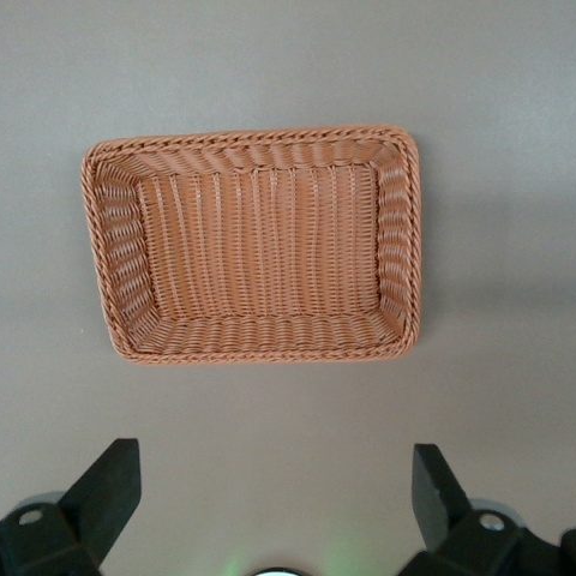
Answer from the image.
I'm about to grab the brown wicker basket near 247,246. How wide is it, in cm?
24.4 cm.
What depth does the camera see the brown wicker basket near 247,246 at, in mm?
548 mm.
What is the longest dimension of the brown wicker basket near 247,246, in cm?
34.4 cm.
